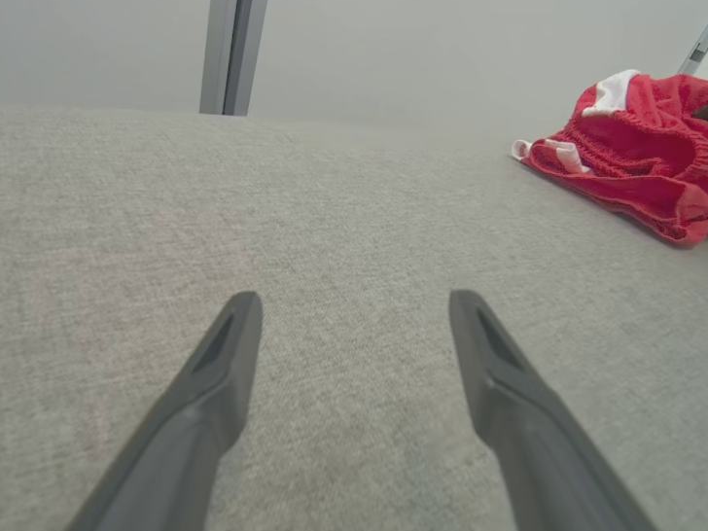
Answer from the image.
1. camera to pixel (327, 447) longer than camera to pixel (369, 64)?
No.
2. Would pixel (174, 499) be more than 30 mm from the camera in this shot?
Yes.
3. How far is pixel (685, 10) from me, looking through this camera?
919 mm.
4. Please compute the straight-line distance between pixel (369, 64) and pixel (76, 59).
356 mm.
